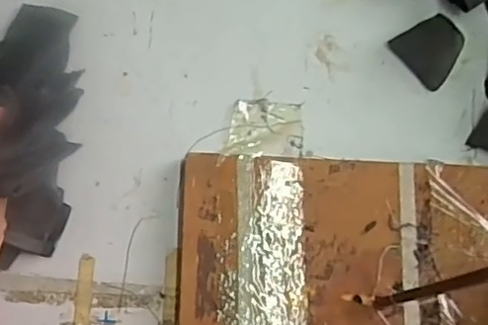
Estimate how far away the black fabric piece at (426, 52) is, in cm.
37.7
